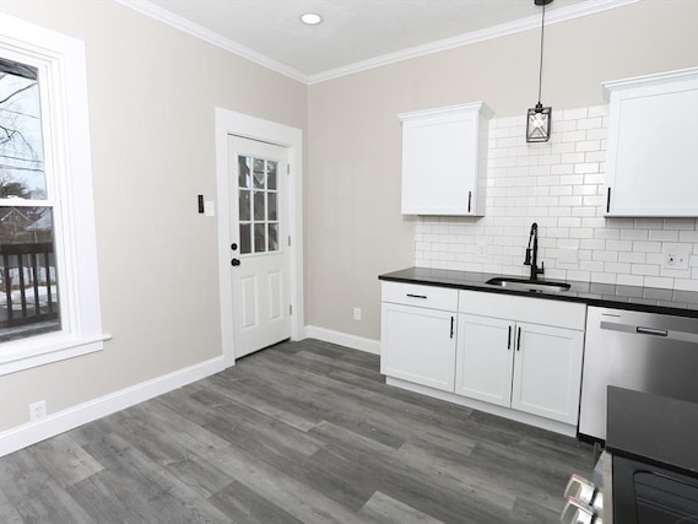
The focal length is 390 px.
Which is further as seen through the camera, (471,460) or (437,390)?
(437,390)

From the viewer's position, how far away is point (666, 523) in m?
0.59

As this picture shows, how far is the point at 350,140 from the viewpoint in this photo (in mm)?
3957

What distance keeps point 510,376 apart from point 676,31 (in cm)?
245

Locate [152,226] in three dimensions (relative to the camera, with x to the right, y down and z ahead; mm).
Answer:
(-1483, -269, 2930)

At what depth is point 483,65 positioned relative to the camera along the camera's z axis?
10.4 ft

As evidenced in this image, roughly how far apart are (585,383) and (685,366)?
491 mm

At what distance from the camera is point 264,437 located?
2.47 metres

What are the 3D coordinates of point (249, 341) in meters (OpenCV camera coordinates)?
(-0.98, 0.79, 3.84)

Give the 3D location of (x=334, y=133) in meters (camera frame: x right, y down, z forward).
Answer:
(-0.15, -1.35, 4.07)

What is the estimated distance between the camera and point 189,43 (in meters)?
3.08

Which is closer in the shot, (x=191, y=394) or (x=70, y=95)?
(x=70, y=95)

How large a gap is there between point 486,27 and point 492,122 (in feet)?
2.40

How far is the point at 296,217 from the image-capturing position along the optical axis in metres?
4.17

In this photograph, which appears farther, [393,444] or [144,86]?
[144,86]

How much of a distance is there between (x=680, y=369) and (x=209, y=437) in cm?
274

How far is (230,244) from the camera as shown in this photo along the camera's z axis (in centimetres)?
353

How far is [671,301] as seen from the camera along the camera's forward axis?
221 centimetres

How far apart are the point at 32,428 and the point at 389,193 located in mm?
3184

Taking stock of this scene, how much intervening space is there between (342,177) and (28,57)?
2554 mm

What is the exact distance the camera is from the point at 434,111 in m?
3.03
